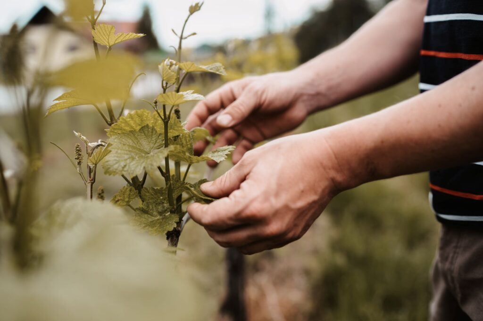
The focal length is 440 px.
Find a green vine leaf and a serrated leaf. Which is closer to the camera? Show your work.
Green vine leaf: pixel (144, 121), depth: about 44.1 cm
Serrated leaf: pixel (96, 80), depth: about 26.5 cm
Compare the depths: 26.5 < 44.1
Answer: serrated leaf
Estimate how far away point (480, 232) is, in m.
0.60
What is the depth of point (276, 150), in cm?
49.2
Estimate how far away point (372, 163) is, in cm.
48.9
